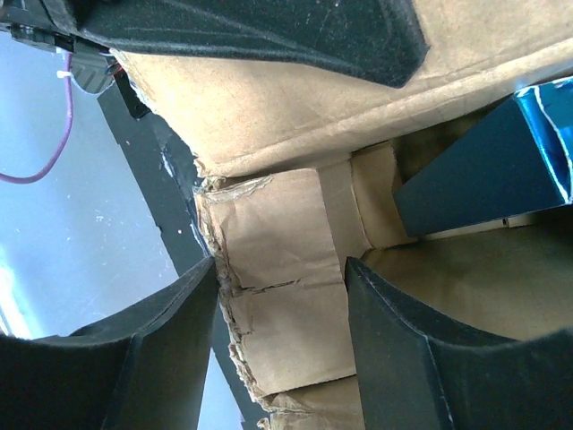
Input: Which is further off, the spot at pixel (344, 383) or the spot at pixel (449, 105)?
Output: the spot at pixel (344, 383)
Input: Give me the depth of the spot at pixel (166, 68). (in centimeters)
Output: 10.1cm
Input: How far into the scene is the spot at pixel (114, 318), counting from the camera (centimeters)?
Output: 8.4cm
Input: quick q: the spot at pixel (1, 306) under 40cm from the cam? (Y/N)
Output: N
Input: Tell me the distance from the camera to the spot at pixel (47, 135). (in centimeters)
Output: 49.1cm
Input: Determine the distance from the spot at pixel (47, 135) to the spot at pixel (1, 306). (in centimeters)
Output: 35.6cm
